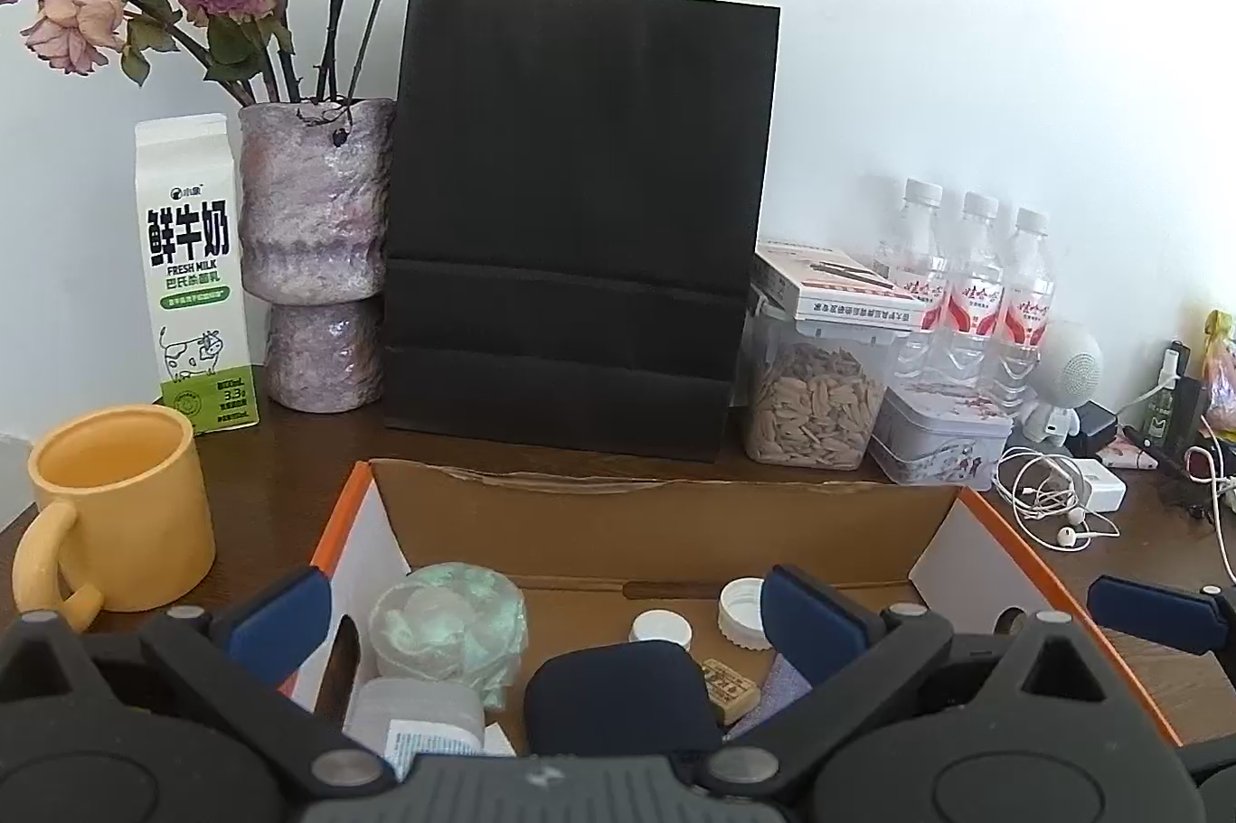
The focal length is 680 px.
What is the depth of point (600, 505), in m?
0.328
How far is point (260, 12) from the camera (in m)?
0.345
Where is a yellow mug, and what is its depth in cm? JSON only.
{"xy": [117, 507], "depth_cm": 26.7}
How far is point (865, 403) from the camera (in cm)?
46.6
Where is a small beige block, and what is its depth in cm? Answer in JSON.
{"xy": [730, 687], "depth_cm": 26.6}
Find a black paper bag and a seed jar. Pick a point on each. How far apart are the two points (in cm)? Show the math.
Black paper bag: at (579, 209), depth ≈ 44.2 cm
Seed jar: at (814, 407), depth ≈ 47.0 cm
Gap in the image plane ≈ 22.0 cm
Depth gap = 47.0 - 44.2 = 2.8 cm
Distance = √(gap in the image plane² + depth gap²) = √(22.0² + 2.8²) = 22.2 cm
